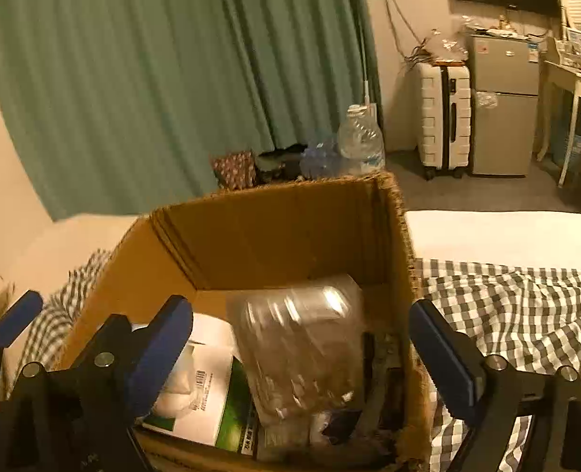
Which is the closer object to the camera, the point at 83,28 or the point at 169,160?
the point at 83,28

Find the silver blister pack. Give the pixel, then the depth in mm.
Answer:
[302,356], 162 mm

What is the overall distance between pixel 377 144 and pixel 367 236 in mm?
1270

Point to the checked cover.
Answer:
(549,318)

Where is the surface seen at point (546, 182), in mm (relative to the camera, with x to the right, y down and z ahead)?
(1503, -287, 1212)

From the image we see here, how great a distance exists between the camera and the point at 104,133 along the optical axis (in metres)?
0.915

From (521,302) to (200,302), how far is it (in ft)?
1.296

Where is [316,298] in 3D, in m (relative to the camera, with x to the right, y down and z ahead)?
(0.014, 0.035, 0.163)

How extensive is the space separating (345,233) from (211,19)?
185.8 cm

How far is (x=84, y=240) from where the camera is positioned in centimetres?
59.2

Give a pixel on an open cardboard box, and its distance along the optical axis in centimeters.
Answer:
(283, 232), 29.7 centimeters

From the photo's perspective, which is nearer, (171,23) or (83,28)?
(83,28)

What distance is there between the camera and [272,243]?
1.016 ft

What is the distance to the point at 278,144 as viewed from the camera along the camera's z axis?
2123 mm

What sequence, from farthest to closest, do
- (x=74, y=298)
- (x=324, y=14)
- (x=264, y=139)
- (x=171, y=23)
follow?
(x=264, y=139)
(x=324, y=14)
(x=171, y=23)
(x=74, y=298)

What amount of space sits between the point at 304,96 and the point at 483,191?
1.314m

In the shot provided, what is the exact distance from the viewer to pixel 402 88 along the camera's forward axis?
1.581m

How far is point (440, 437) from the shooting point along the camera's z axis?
7.48 inches

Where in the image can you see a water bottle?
(361,142)

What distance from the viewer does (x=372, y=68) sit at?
1.566 meters

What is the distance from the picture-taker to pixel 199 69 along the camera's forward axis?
4.704 ft
